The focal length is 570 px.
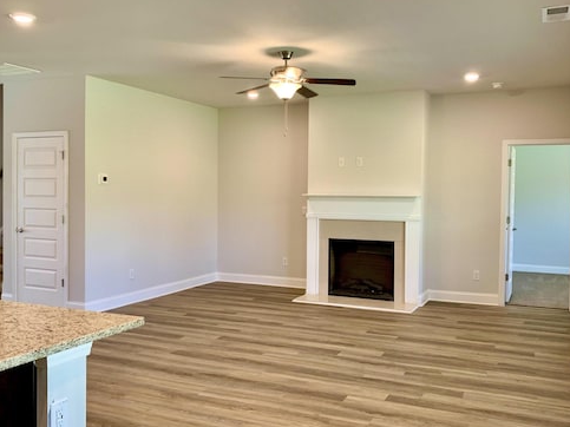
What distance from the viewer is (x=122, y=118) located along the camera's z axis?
677cm

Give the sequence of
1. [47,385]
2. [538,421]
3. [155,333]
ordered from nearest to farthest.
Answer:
[47,385] < [538,421] < [155,333]

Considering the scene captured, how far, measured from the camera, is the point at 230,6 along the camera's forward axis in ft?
12.5

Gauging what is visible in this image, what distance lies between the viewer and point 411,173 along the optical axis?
709 cm

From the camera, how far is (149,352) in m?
4.92

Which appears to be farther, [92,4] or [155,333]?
[155,333]

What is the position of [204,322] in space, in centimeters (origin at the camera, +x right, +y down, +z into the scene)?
(-86, 116, 605)

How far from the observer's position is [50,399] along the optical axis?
1.75 meters

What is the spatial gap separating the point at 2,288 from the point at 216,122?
3.80 meters

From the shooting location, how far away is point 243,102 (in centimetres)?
808

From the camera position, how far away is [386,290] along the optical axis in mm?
7461

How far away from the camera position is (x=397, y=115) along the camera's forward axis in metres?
7.10

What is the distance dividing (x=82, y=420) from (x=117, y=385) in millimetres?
2309

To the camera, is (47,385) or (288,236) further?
(288,236)

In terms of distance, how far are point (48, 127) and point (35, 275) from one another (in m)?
1.72

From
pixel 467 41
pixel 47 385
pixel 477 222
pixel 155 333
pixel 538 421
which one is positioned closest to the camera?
pixel 47 385

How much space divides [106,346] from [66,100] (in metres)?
2.88

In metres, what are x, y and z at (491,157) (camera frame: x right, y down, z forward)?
(2.58, -0.70, 7.12)

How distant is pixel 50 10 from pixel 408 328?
4365mm

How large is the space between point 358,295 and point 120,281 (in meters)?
3.04

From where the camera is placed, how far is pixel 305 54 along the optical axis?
202 inches

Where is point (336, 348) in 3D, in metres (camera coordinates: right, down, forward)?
(0.46, 1.21, 5.08)

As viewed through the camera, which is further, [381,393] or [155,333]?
[155,333]
